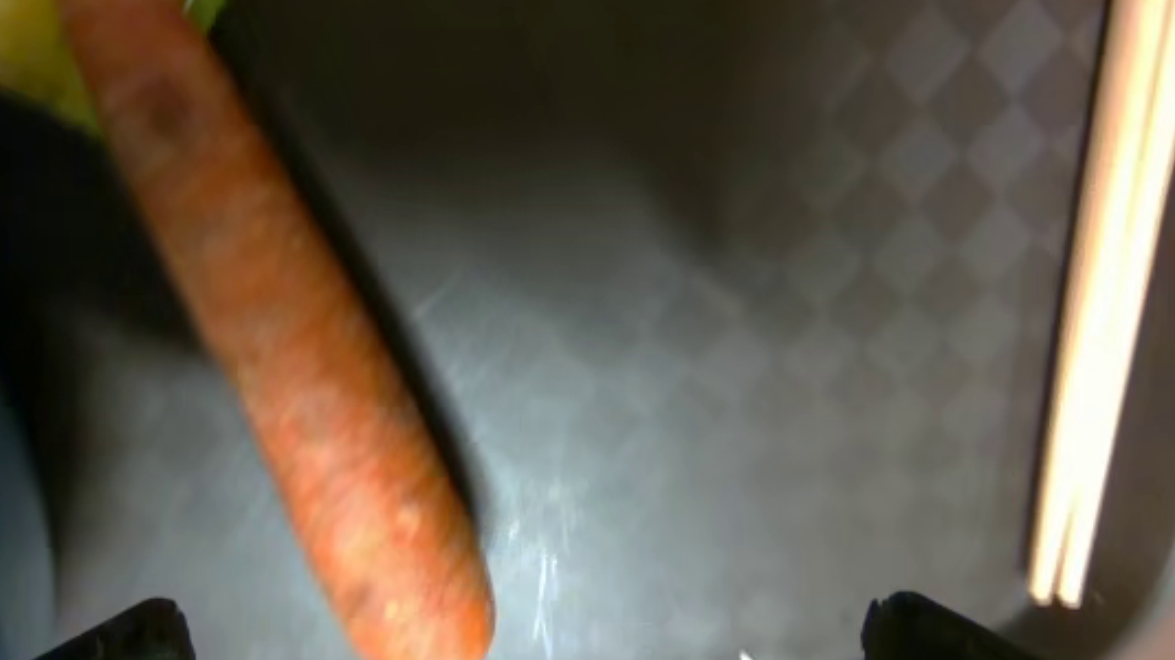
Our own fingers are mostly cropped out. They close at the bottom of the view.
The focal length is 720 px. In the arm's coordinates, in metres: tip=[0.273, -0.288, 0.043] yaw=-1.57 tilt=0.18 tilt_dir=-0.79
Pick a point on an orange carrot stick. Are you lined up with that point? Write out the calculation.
Orange carrot stick: pixel (383, 533)
Where the gripper would land: (487, 469)
Offset right in the picture ≈ -0.019 m
Offset up in the picture ≈ 0.003 m
Picture right, in the arm's axes = (cos(yaw), sin(yaw)) = (cos(-1.57), sin(-1.57)) = (0.001, -1.000)
Picture up, in the arm's axes = (-sin(yaw), cos(yaw)) = (1.000, 0.001)
Move = offset right × picture right + offset up × picture up = -0.019 × (0.001, -1.000) + 0.003 × (1.000, 0.001) = (0.003, 0.019) m
New position = tip + move = (0.273, -0.288) + (0.003, 0.019) = (0.276, -0.269) m
Distance to move = √(0.003² + 0.019²) = 0.019 m
Lined up (within 0.02 m)? 0.019 < 0.02, so yes
